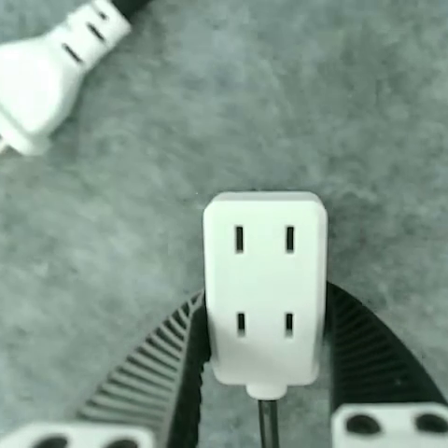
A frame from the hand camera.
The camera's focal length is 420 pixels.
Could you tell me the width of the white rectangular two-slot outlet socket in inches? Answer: 1.1in
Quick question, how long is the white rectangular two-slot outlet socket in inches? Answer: 2.1in
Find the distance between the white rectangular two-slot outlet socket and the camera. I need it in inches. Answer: 3.8in
